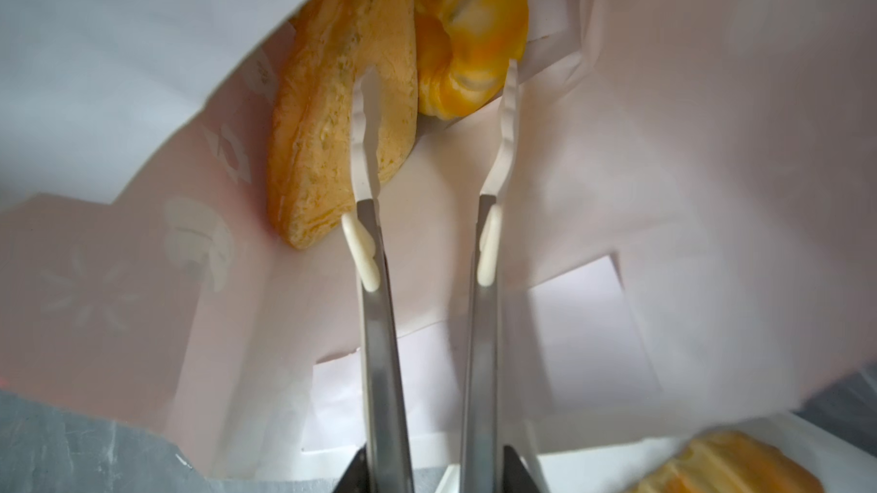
Gripper needs to line up with the tan pastry at column 352, row 31. Right or left?
Left
Should the gripper move up or down in the image if it needs to get away from the tan pastry at column 352, row 31?
Down
gripper too close to the golden-orange pastry at column 472, row 31. which way should it move sideways, left or right?
Left
